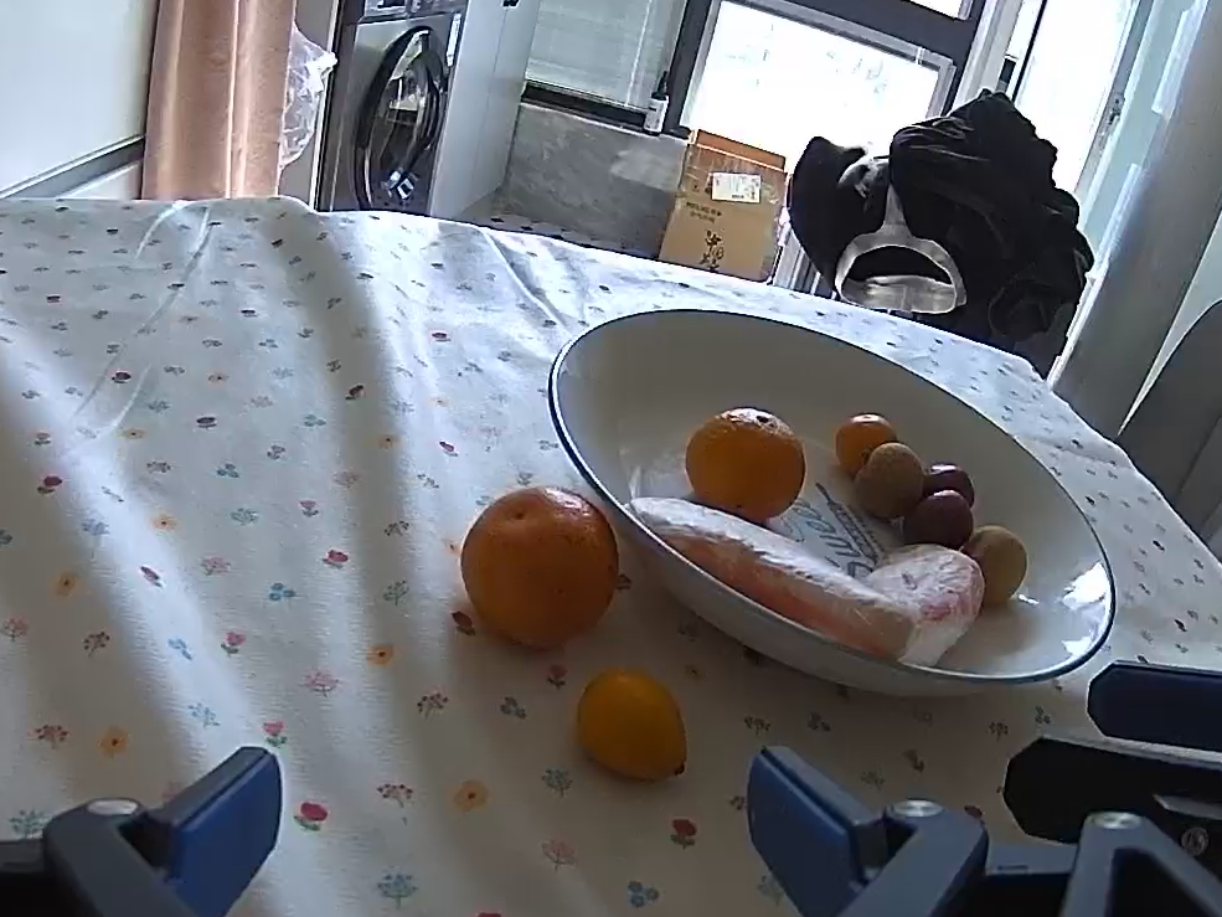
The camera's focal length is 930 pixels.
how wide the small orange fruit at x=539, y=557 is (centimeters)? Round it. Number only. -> 4
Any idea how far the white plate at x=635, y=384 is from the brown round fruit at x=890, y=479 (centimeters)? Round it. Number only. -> 10
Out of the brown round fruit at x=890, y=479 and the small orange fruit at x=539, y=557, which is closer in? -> small orange fruit
